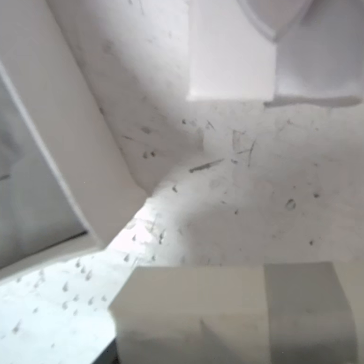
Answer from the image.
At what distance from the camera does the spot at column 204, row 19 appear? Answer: 6.2 centimeters
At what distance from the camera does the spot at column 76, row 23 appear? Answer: 10.0 centimeters
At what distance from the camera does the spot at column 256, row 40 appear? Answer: 6.0 centimeters
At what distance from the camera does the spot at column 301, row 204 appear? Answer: 10.4 centimeters
